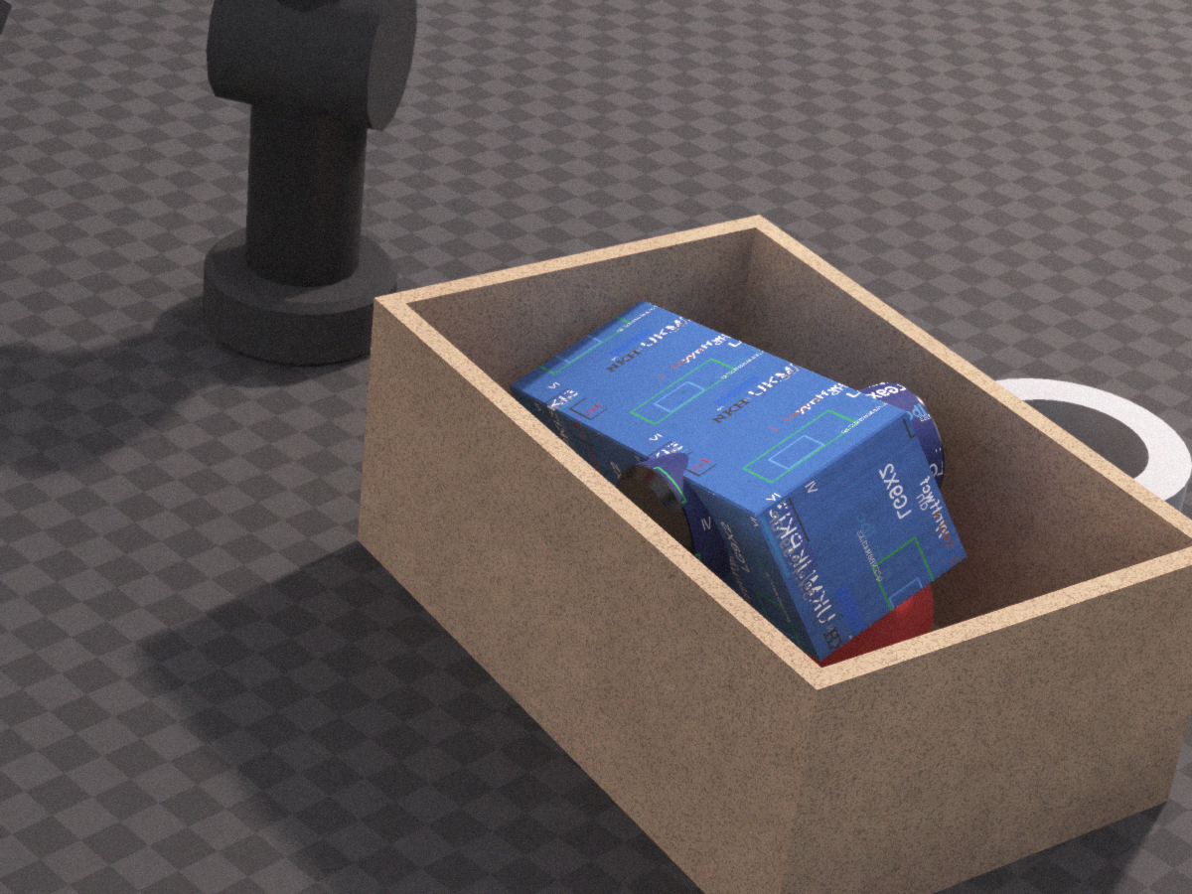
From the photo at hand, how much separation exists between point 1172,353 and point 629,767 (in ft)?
1.656

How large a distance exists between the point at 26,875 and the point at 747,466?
0.999 feet

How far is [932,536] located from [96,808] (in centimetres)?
33.0

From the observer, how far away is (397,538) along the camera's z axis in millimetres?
1150

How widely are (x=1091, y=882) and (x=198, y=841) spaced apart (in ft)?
1.106

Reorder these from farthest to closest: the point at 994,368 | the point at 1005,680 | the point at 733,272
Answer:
the point at 994,368, the point at 733,272, the point at 1005,680

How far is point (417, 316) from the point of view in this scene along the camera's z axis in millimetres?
1110

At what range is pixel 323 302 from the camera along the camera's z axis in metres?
1.289

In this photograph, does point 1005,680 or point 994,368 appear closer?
point 1005,680

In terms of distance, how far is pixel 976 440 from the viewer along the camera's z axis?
111.6 cm

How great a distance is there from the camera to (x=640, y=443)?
1077 mm

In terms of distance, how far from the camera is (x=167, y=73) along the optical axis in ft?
5.183

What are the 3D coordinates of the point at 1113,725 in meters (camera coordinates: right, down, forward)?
(0.196, 0.106, 1.031)

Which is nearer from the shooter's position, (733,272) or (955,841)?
(955,841)

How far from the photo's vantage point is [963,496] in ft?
3.713

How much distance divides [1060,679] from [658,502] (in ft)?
0.542

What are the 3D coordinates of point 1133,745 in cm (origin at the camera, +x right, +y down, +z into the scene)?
(20.7, 11.5, 104.7)

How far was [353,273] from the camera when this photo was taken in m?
1.317

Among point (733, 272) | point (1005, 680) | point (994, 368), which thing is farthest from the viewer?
point (994, 368)

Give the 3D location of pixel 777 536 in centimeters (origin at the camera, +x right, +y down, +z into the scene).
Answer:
(6.7, 3.3, 100.0)

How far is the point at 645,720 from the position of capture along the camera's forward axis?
101.3 centimetres

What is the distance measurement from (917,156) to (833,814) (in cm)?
70.6

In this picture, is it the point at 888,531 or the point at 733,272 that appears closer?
the point at 888,531
